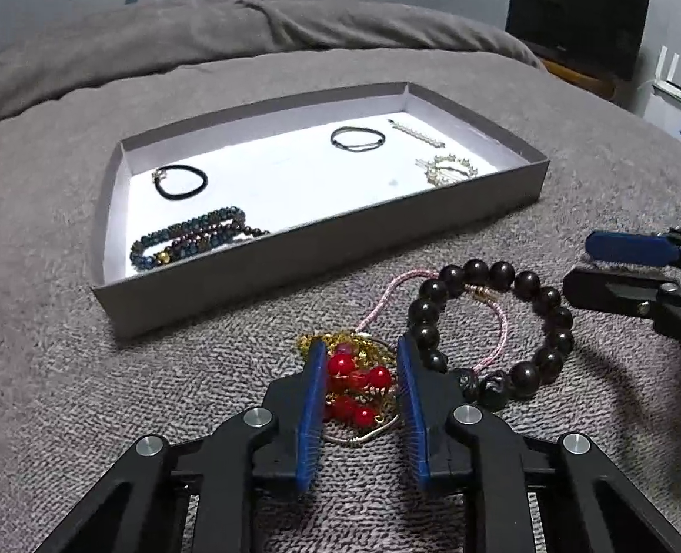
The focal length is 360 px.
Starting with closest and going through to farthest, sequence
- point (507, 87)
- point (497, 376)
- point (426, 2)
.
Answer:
point (497, 376)
point (507, 87)
point (426, 2)

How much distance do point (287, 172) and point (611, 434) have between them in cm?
25.9

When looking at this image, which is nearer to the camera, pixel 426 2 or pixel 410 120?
pixel 410 120

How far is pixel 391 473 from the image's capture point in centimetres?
10.8

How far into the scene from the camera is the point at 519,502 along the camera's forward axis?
5.1 cm

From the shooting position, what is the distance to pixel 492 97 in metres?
0.444

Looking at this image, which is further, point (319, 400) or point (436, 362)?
point (436, 362)

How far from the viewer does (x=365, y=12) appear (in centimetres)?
64.9

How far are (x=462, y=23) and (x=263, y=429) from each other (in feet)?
3.252

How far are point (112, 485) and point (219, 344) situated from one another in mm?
98

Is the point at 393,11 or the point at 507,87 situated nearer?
the point at 507,87

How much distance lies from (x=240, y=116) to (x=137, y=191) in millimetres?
110

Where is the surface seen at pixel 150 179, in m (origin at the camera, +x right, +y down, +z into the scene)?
(-0.156, -0.077, 0.260)

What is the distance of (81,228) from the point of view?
212 mm

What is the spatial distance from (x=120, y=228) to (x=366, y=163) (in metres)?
0.186

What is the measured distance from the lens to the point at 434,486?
0.065 meters

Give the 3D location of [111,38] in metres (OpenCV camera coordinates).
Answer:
(-0.479, -0.471, 0.507)

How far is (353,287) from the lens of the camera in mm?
178

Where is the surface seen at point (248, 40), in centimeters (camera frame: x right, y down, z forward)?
(-19.0, -45.9, 58.8)

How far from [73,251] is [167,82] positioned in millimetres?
428

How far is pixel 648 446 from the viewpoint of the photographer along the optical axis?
9.8 centimetres

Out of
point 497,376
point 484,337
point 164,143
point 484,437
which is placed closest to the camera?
point 484,437

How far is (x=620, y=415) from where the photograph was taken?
112 millimetres
